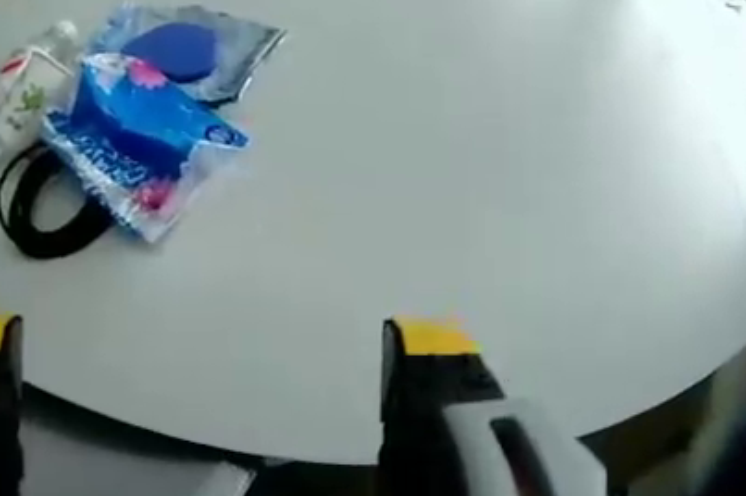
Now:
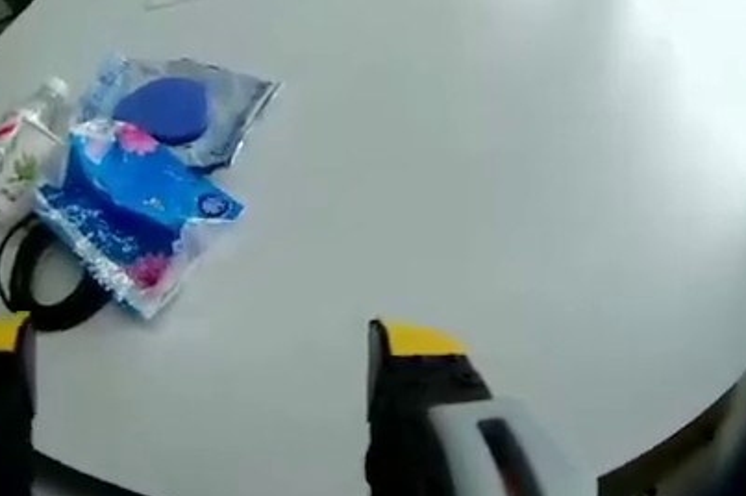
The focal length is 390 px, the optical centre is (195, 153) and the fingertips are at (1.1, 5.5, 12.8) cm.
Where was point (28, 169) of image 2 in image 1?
[36, 98]
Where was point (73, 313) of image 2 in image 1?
[74, 239]
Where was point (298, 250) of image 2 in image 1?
[302, 181]
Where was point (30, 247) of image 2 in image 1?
[33, 176]
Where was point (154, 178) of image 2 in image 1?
[163, 109]
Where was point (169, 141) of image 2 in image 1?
[177, 79]
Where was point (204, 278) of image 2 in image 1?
[209, 204]
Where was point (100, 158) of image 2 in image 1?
[110, 88]
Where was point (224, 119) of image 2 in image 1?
[232, 60]
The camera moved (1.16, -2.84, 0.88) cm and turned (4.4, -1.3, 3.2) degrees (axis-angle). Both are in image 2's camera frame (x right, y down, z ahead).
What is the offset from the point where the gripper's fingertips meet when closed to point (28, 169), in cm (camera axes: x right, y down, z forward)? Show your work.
Match in image 1: (36, 98)
Lens distortion: too large to triangulate
Depth: about 31.0 cm
Right of the camera: about -14.2 cm
Down from the camera: about 1.4 cm
Offset = (right, down, depth) - fingertips = (-14.2, 1.4, 31.0) - (1.1, 5.5, 12.8) = (-15.3, -4.1, 18.2) cm
Is that point where the fingertips would close? no
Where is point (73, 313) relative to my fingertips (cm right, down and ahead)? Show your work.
Match in image 1: (74, 239)
Lens distortion: too large to triangulate
Depth: about 25.3 cm
Right of the camera: about -8.8 cm
Down from the camera: about 11.5 cm
Offset = (right, down, depth) - fingertips = (-8.8, 11.5, 25.3) - (1.1, 5.5, 12.8) = (-9.9, 6.0, 12.5) cm
Is that point where the fingertips would close? no
